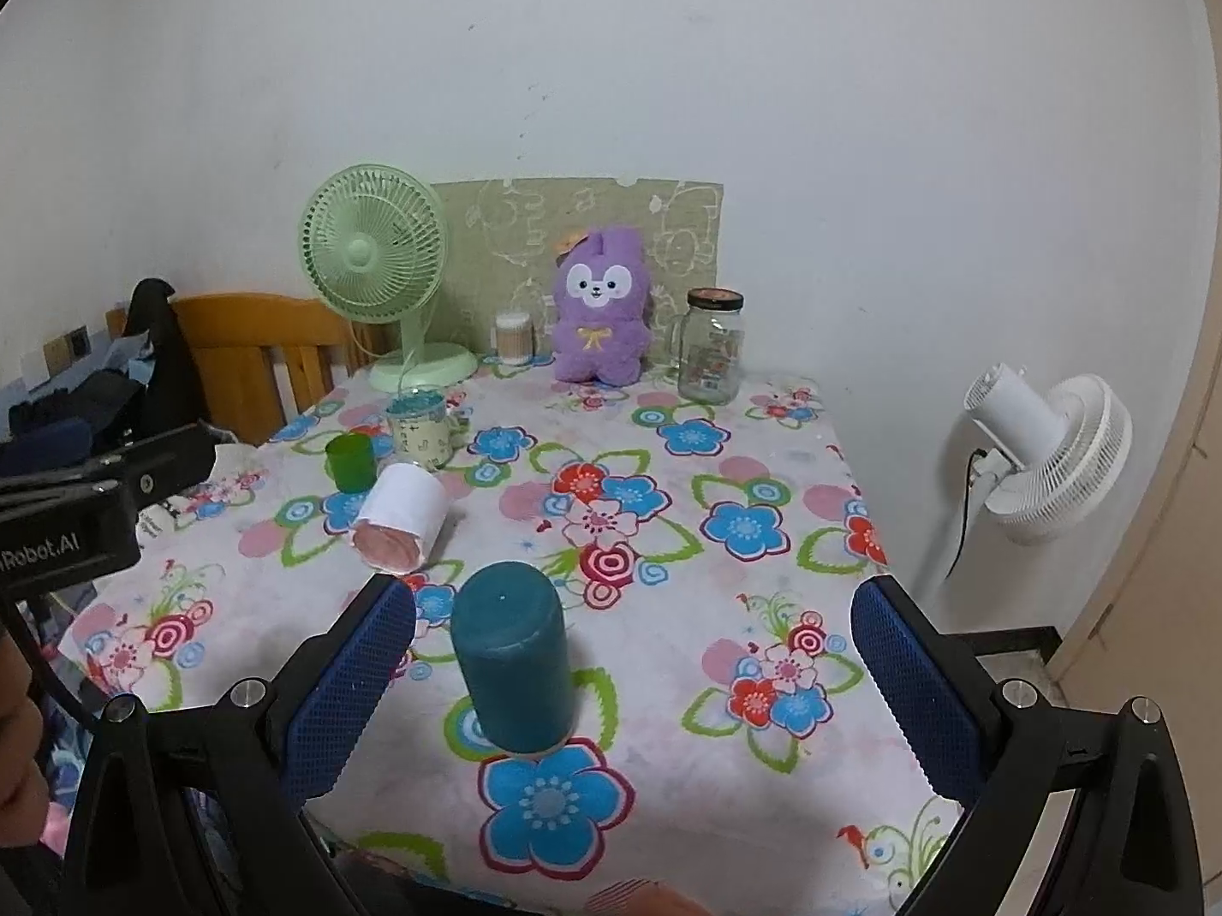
Scanning the picture right to left like Arabic text, which would you reach first, the green fan or the purple plush? Answer: the purple plush
In an unmirrored copy of the camera image, which side of the green fan would the purple plush appear on: left or right? Answer: right
